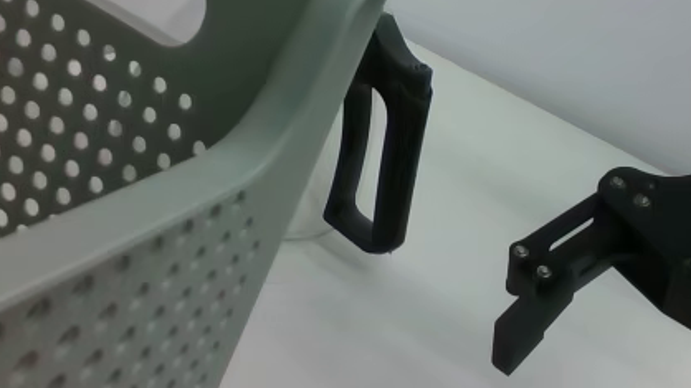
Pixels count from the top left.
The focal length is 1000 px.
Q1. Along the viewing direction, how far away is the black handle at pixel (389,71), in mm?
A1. 438 mm

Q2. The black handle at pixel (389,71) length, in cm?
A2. 10.2 cm

